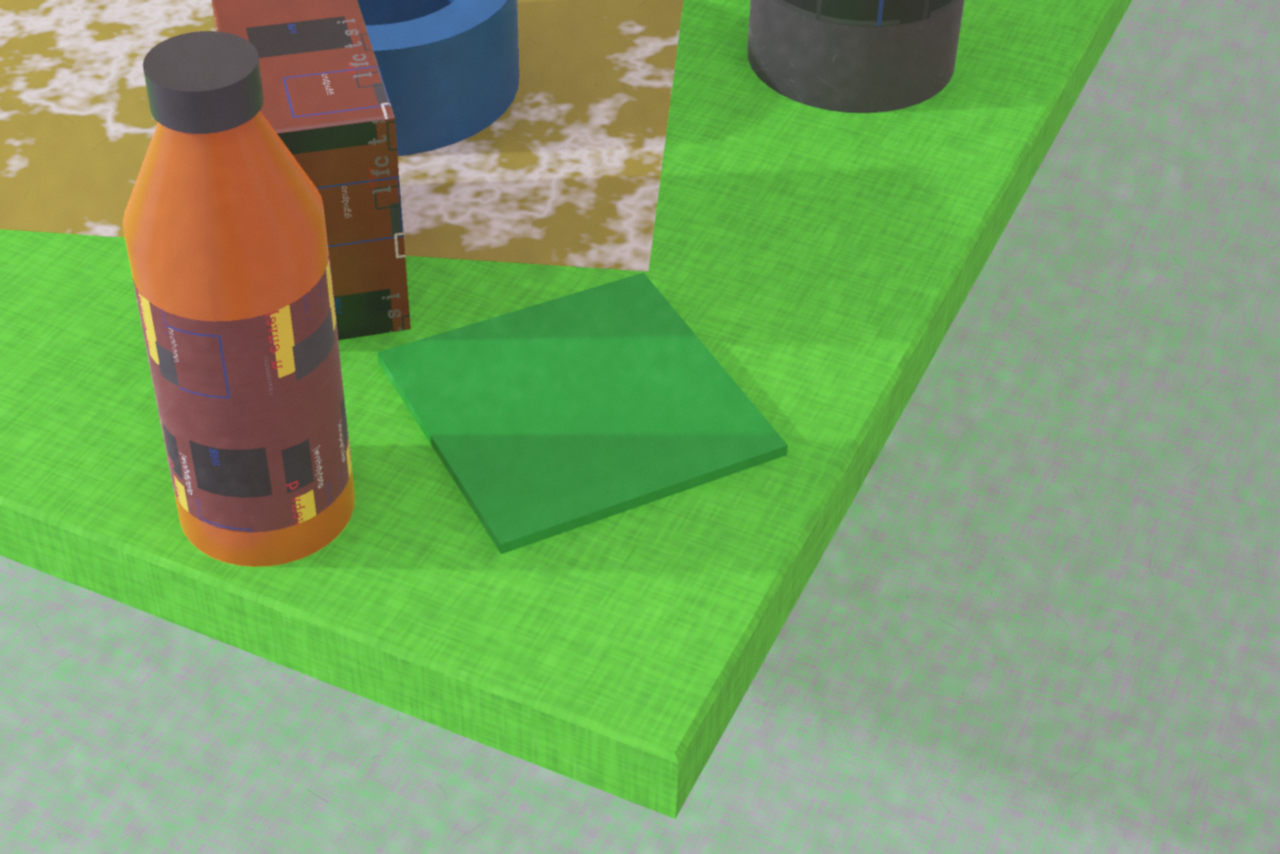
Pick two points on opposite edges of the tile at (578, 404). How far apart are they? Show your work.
Real size ≈ 10.4 cm
Endpoints: (437, 454), (714, 357)
Size in the image = √((714 - 437)² + (454 - 357)²) = 293 px
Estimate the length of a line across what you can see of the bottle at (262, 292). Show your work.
Real size ≈ 5.4 cm
Endpoints: (140, 316), (331, 280)
Size in the image = √((331 - 140)² + (316 - 280)²) = 194 px
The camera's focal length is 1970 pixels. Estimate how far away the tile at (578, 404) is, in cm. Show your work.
Depth = focal length · real size / size in the image = 1970 · 10.4 / 293 = 69.9 cm
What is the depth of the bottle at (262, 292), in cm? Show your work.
Depth = focal length · real size / size in the image = 1970 · 5.4 / 194 = 54.8 cm
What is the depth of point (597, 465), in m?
0.635
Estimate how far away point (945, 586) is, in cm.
143.9
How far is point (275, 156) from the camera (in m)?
0.532
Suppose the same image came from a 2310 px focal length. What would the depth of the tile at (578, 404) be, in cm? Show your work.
Depth = focal length · real size / size in the image = 2310 · 10.4 / 293 = 82.0 cm
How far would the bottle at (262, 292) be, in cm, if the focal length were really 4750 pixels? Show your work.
Depth = focal length · real size / size in the image = 4750 · 5.4 / 194 = 132.2 cm
